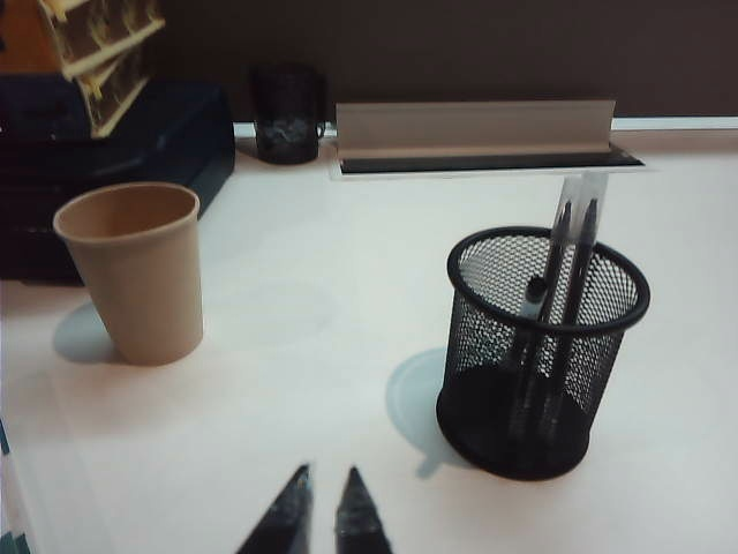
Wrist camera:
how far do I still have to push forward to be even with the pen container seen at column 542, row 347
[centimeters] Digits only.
11.4

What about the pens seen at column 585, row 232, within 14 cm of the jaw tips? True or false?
False.

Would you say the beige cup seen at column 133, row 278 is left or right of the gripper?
left

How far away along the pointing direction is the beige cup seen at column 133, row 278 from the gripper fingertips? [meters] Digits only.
0.185

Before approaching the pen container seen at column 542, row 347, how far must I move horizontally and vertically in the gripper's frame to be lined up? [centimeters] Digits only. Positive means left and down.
[-7.7, 5.3]

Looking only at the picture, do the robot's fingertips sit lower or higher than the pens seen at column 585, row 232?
Lower.

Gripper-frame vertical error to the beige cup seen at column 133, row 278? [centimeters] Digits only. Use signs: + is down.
6.0

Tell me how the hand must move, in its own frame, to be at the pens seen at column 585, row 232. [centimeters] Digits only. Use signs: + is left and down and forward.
[-11.1, 2.8, 17.8]

